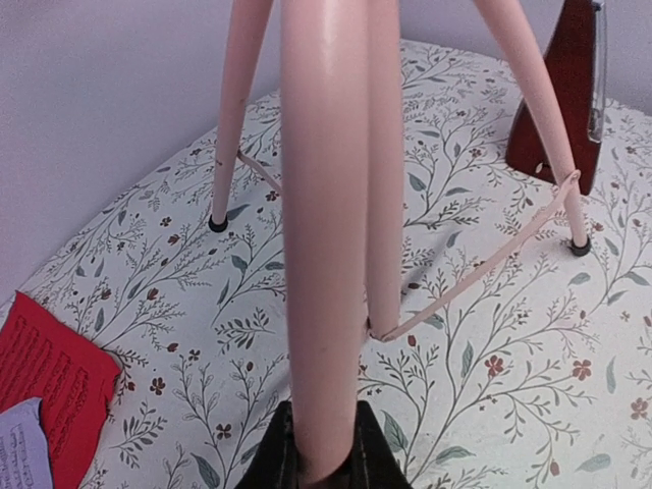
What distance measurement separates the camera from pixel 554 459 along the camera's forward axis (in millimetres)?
167

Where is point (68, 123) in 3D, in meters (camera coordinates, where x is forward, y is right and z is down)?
(0.375, -0.352, -0.161)

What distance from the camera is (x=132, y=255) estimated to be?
1.244ft

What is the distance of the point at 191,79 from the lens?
484 millimetres

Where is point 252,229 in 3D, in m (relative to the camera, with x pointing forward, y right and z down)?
(0.362, -0.075, -0.011)

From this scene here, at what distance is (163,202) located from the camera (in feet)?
1.421

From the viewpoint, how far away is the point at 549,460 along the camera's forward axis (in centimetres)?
16.7

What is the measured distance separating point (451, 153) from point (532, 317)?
215mm

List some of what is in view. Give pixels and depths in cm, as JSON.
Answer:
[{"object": "metronome", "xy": [560, 92], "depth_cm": 25.3}]

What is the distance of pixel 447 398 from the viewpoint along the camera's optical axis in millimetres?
217

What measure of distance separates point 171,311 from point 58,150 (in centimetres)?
30.3

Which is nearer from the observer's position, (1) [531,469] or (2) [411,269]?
(1) [531,469]

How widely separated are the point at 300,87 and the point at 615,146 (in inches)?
19.52

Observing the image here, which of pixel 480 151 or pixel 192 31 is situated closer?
pixel 480 151

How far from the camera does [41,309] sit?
349 mm

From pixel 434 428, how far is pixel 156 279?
304 millimetres

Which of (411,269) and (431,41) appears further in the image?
(431,41)

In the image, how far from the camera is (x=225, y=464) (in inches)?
8.42
